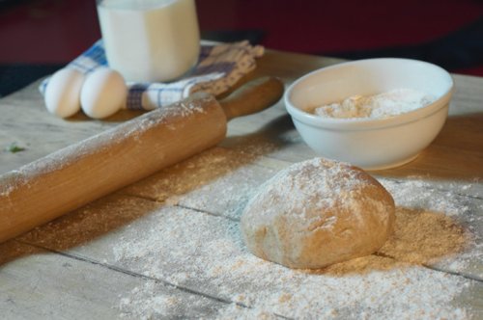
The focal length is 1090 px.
bigger in real life the white ceramic bowl at (367, 131) or the floured dough ball at (317, 216)	The white ceramic bowl.
farther object (the white egg at (103, 93) | the white ceramic bowl at (367, 131))	The white egg.
farther from viewpoint the floured dough ball at (317, 216) vs the blue and white checkered towel at (201, 76)	The blue and white checkered towel.
